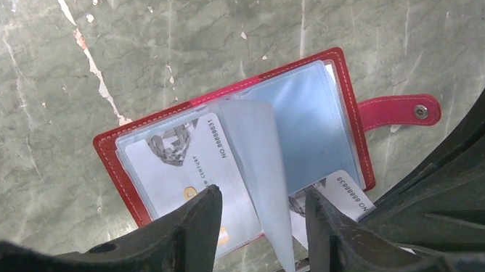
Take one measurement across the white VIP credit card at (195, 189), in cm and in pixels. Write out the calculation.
Actual size ≈ 5.7 cm
Edges: (149, 208), (240, 172)
Apparent size = √((240 − 149)² + (208 − 172)²) = 98 px
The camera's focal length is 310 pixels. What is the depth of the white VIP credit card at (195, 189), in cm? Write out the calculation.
Depth = focal length × actual size / apparent size = 310 × 5.7 / 98 = 18.0 cm
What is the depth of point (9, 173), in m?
0.170
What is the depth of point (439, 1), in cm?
21.5
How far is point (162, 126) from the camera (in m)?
0.173
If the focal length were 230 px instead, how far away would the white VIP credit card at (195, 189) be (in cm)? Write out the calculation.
Depth = focal length × actual size / apparent size = 230 × 5.7 / 98 = 13.4 cm
